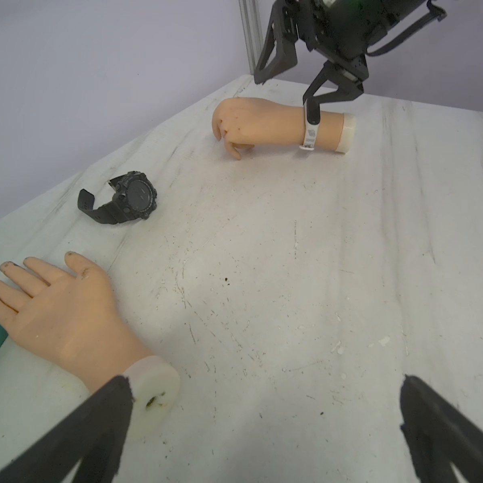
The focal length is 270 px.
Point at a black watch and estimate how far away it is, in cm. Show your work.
Pixel: (133, 203)
Endpoints: (86, 214), (154, 189)
Size in the image = √((154 − 86)² + (214 − 189)²) = 72 px
Actual size ≈ 9.0 cm
Depth = focal length × actual size ÷ size in the image = 270 × 9.0 ÷ 72 = 33.8 cm
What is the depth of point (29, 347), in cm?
23.0
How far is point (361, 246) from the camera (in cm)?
28.6
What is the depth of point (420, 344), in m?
0.215
